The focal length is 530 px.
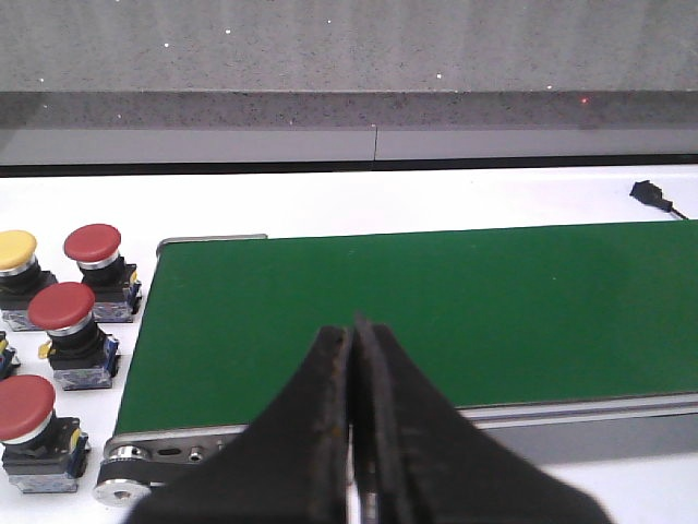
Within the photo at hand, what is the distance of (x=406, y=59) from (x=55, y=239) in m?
0.39

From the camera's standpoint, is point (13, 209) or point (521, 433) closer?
point (521, 433)

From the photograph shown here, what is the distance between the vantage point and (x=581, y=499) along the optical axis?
0.190ft

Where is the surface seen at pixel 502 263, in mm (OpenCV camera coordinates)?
(108, 18, 379)

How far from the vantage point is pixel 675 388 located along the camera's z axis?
0.31m

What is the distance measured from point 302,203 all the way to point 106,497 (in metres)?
0.33

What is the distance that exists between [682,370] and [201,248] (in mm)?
316

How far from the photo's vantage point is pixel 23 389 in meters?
0.29

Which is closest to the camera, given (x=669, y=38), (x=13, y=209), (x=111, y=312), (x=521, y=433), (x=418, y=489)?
(x=418, y=489)

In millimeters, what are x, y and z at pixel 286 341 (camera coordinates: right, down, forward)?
(-39, 63, 324)

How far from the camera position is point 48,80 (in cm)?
51.8

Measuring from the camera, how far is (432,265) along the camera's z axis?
14.82 inches

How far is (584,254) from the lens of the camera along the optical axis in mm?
388

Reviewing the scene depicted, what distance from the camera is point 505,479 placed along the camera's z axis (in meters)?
0.06

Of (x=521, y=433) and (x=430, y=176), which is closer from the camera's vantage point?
(x=521, y=433)

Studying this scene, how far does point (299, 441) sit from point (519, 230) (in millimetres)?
365

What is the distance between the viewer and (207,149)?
1.846ft

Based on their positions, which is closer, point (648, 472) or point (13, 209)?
point (648, 472)

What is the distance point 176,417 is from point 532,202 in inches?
16.02

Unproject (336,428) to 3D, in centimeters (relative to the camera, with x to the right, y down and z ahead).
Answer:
(-0.2, 2.7, 7.5)

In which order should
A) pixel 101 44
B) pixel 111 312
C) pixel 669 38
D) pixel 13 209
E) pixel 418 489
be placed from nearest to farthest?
pixel 418 489, pixel 111 312, pixel 13 209, pixel 101 44, pixel 669 38

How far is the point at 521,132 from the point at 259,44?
304mm

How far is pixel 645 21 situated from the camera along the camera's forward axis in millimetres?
690
